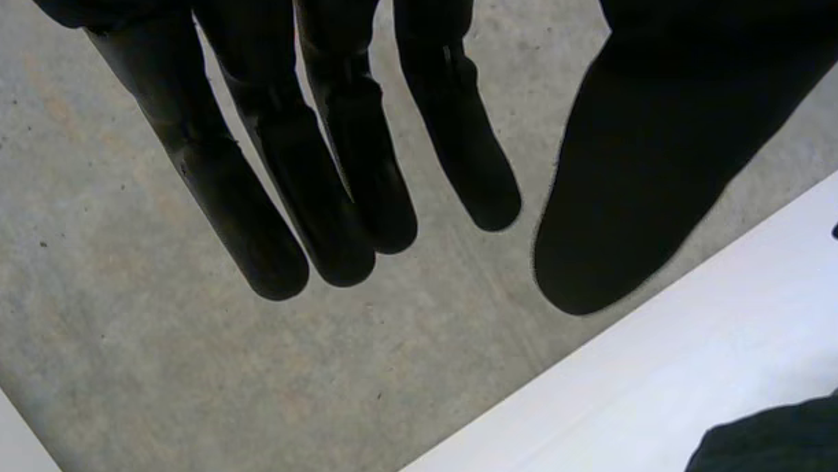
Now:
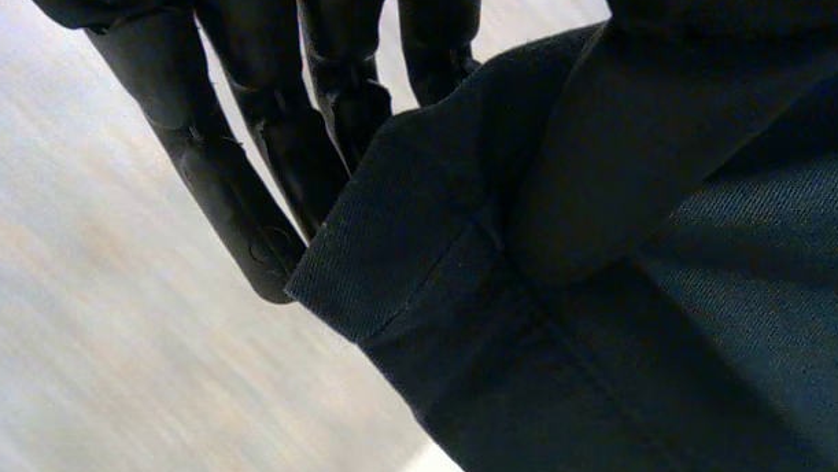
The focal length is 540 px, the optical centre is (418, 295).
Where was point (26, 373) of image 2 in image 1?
[159, 302]
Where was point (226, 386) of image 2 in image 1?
[301, 340]
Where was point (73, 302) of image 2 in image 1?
[199, 254]
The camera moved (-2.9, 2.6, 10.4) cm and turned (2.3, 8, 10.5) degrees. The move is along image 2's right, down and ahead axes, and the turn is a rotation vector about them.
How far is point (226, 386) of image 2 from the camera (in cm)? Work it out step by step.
In image 1: (301, 340)
Lens distortion: small
With the camera's turn undone = (301, 340) rotated by (-2.3, -8, -10.5) degrees = (232, 393)
Parallax in y = 393 - 386 = 7 px, too small to triangulate
Depth by eye ≈ 54.5 cm
